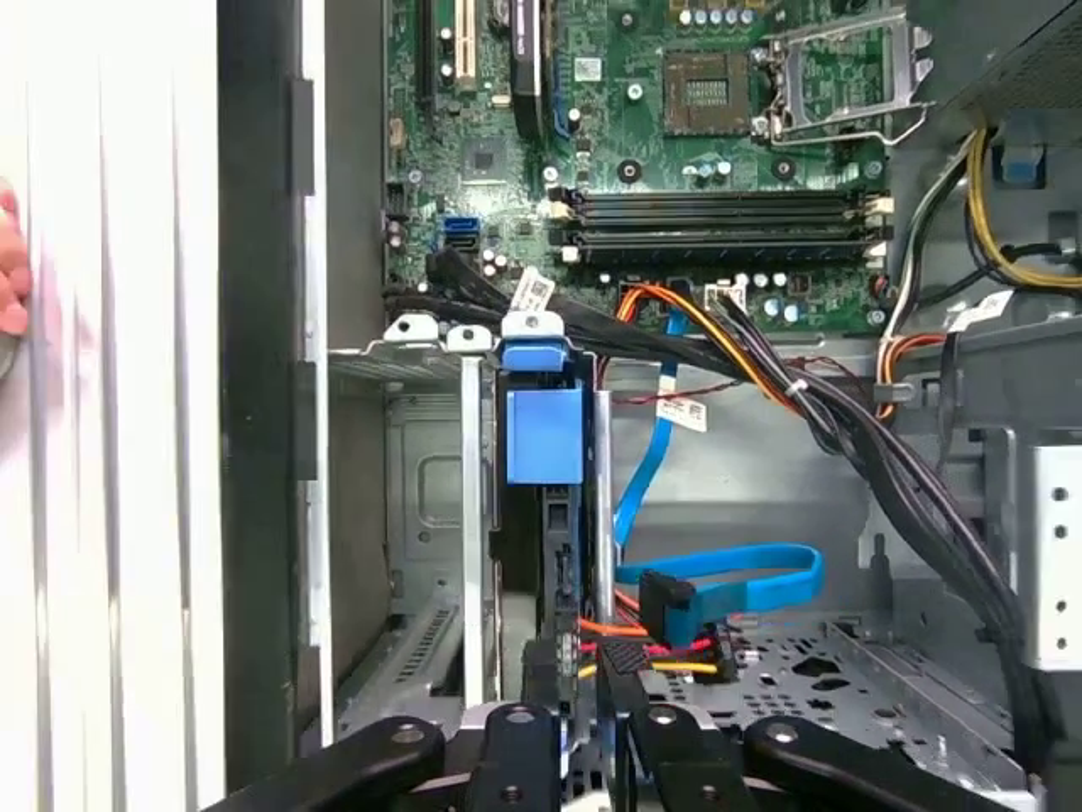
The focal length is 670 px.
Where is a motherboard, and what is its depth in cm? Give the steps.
Pixel: (580, 142)
Edge pixels: (389, 167), (886, 167)
Apparent size = 886 - 389 = 497 px
Real size ≈ 24.4 cm
Depth = focal length × real size / apparent size = 670 × 24.4 / 497 = 32.9 cm
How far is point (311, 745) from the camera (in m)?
0.179
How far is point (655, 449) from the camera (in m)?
0.276
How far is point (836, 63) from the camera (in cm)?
32.5
